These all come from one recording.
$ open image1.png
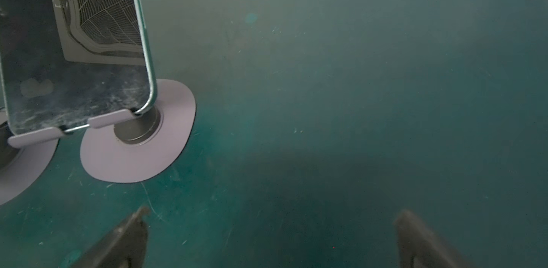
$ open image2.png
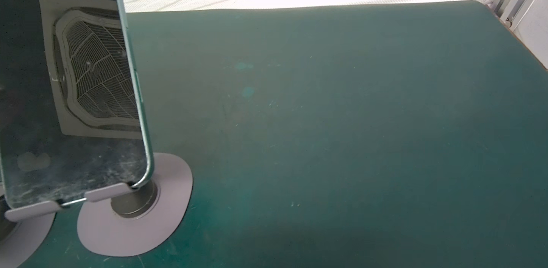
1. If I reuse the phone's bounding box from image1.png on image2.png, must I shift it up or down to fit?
Down
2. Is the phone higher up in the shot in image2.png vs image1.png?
No
